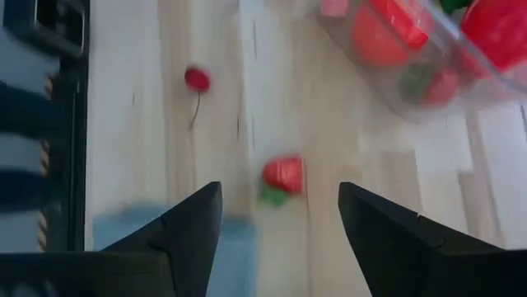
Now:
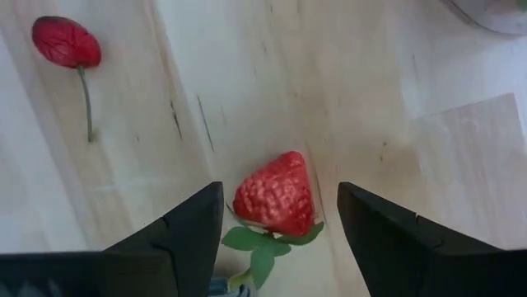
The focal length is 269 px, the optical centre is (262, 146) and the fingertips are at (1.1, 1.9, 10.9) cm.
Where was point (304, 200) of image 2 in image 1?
[298, 178]
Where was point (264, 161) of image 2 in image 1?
[279, 157]
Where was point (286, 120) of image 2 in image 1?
[294, 139]
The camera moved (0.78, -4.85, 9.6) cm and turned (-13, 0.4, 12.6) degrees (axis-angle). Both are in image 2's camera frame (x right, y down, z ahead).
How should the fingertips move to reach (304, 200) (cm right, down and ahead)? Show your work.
Match in image 1: (298, 178)
Lens distortion: small
With the camera's turn undone = (298, 178) rotated by (13, -0.4, -12.6) degrees = (296, 109)
Parallax in y = 109 - 200 = -91 px
Pixels from centre = 109 - 146 = -37 px
Depth = (focal length × move down - pixels from centre × move ahead) / parallax = (269 × (-4.85) - (-37) × 9.6) / (-91) = (-1304.65 - (-355.2)) / (-91) = -949.45 / (-91) = 10.4 cm
Right of the camera = (x - centre x) × depth / focal length = (304 - 262) × 10.4 / 269 = 1.6 cm
Down from the camera = (y - centre y) × depth / focal length = (200 - 146) × 10.4 / 269 = 2.1 cm
Offset = (right, down, depth) - fingertips = (1.6, 2.1, 10.4) - (1.1, 1.9, 10.9) = (0.5, 0.2, -0.5) cm
Would the fingertips close on that exact spot? yes
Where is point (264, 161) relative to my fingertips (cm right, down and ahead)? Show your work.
Match in image 1: (279, 157)
Lens distortion: small
With the camera's turn undone = (279, 157) rotated by (13, -0.4, -12.6) degrees = (273, 92)
Parallax in y = 92 - 161 = -69 px
Pixels from centre = 92 - 146 = -54 px
Depth = (focal length × move down - pixels from centre × move ahead) / parallax = (269 × (-4.85) - (-54) × 9.6) / (-69) = (-1304.65 - (-518.4)) / (-69) = -786.25 / (-69) = 11.4 cm
Right of the camera = (x - centre x) × depth / focal length = (264 - 262) × 11.4 / 269 = 0.1 cm
Down from the camera = (y - centre y) × depth / focal length = (161 - 146) × 11.4 / 269 = 0.6 cm
Offset = (right, down, depth) - fingertips = (0.1, 0.6, 11.4) - (1.1, 1.9, 10.9) = (-1.0, -1.3, 0.5) cm
Would the fingertips close on that exact spot? maybe
